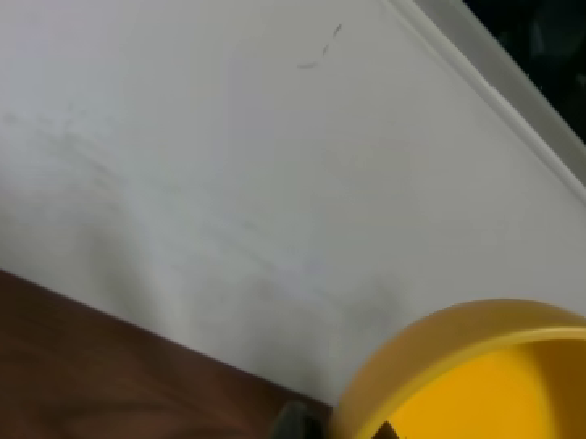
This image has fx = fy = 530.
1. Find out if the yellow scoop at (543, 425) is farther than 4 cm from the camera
Yes
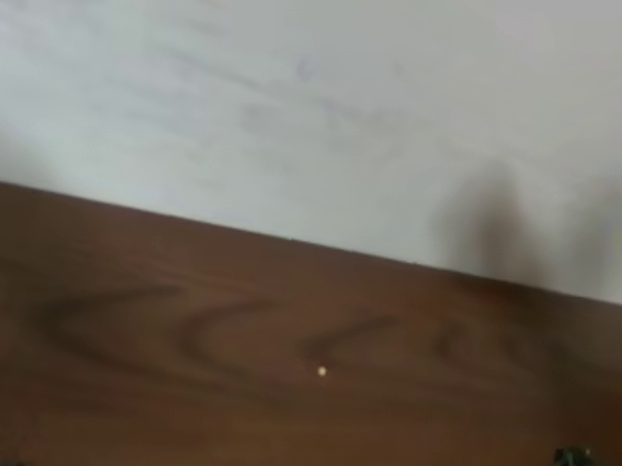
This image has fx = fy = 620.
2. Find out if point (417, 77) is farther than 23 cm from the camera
Yes
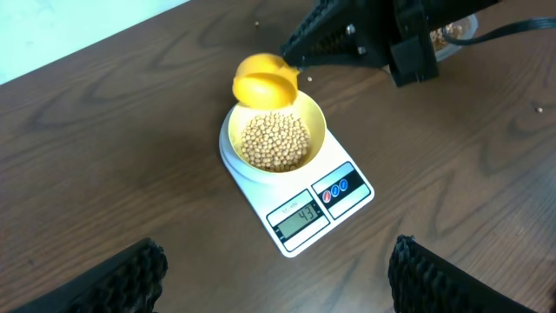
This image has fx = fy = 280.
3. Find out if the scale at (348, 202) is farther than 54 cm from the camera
No
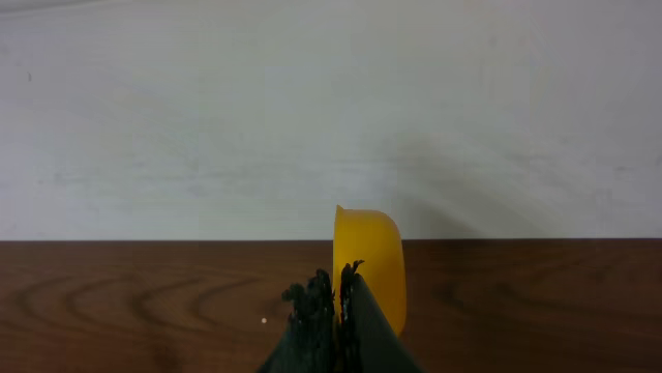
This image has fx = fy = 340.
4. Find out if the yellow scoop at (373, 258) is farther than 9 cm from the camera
Yes
